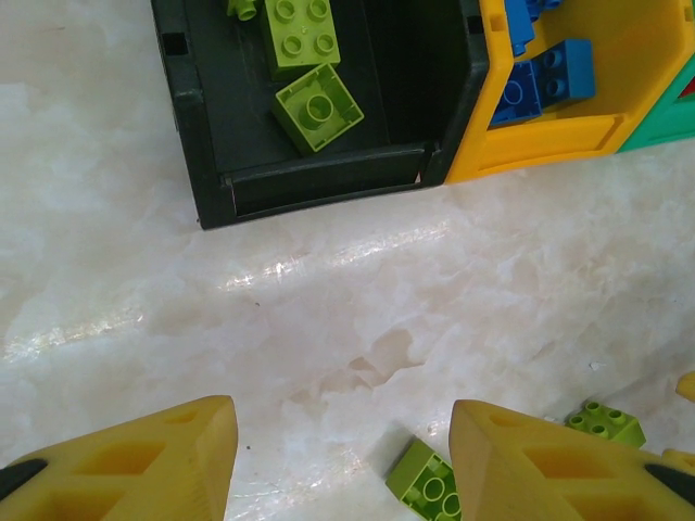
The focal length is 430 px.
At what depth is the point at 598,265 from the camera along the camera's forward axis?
0.959 feet

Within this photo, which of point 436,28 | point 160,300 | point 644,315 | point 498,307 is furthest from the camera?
point 644,315

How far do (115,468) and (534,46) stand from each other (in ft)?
0.987

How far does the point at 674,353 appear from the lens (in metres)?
0.318

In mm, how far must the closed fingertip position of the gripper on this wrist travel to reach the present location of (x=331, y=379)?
142

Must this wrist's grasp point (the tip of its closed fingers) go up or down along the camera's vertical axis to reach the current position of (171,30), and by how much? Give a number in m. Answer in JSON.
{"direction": "up", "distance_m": 0.106}

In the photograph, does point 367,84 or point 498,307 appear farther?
point 498,307

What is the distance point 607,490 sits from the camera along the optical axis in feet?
0.192

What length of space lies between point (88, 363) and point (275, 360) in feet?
0.285

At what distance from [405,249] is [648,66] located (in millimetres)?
155

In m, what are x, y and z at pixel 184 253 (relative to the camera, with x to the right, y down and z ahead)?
(-0.076, -0.005, 0.207)

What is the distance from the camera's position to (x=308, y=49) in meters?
0.202

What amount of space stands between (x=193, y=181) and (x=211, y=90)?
0.072m

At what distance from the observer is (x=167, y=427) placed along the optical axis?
0.076 metres

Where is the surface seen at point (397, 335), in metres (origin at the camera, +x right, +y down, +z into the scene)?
(0.033, 0.041, 0.245)

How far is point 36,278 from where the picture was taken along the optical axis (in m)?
0.188

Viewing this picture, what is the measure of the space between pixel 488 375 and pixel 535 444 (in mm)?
207

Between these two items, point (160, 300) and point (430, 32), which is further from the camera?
point (160, 300)

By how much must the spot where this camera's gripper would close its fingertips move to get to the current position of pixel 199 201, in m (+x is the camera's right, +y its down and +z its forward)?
(-0.056, -0.059, 0.073)

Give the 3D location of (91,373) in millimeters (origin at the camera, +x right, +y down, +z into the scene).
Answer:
(-115, 51, 195)

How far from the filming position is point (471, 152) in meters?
0.203

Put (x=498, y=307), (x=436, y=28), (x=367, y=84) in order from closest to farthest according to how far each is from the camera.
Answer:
(x=436, y=28), (x=367, y=84), (x=498, y=307)

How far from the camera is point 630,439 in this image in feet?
0.858

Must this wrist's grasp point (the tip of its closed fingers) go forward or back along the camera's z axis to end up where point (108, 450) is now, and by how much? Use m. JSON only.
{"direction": "back", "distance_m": 0.024}

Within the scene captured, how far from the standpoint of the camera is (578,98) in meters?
0.240

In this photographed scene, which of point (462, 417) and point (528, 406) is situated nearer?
point (462, 417)

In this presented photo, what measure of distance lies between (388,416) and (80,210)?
7.49 inches
